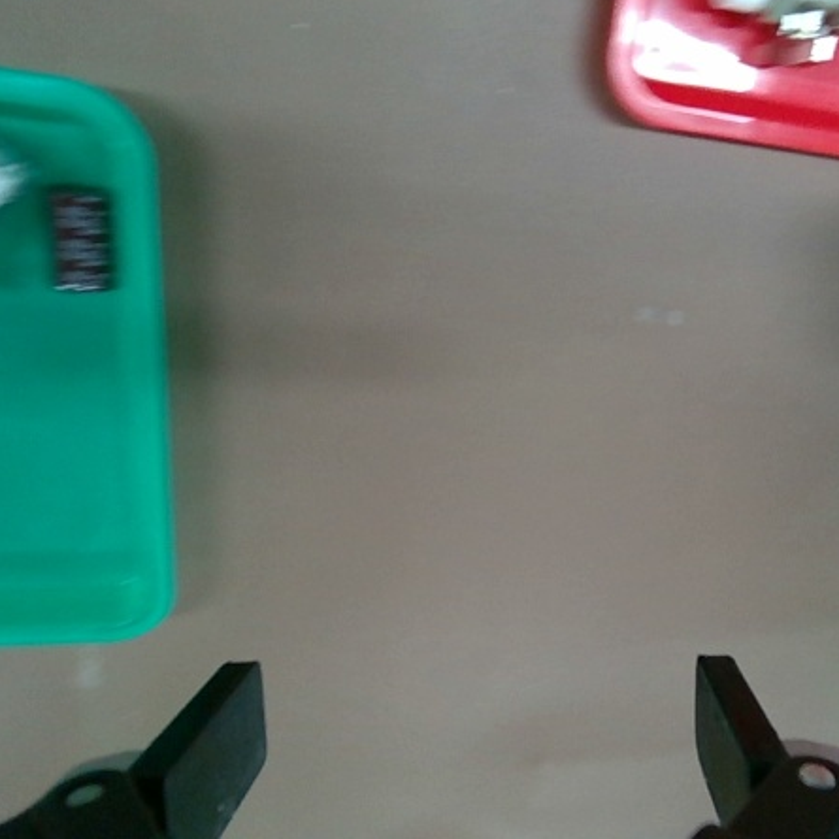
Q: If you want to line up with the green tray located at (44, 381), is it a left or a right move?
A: left
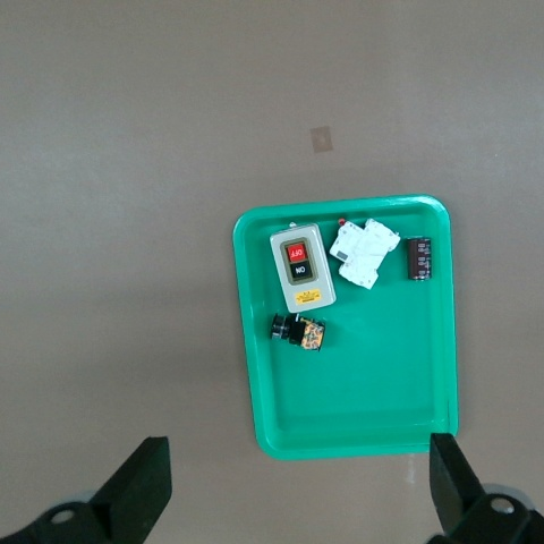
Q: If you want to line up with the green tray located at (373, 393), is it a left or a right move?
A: right
